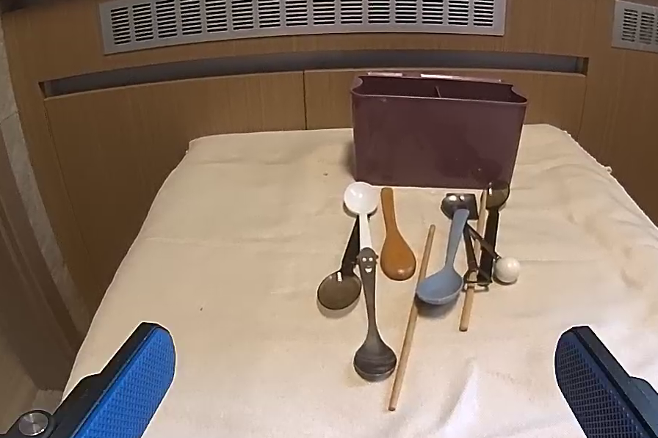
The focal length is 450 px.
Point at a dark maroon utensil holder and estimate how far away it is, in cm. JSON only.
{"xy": [420, 128], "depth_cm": 46.2}
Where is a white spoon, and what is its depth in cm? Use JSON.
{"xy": [359, 197], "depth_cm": 45.7}
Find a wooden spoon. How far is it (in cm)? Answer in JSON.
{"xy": [396, 251], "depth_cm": 39.0}
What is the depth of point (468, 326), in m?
0.312
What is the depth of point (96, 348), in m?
0.281
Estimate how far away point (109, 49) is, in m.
0.570
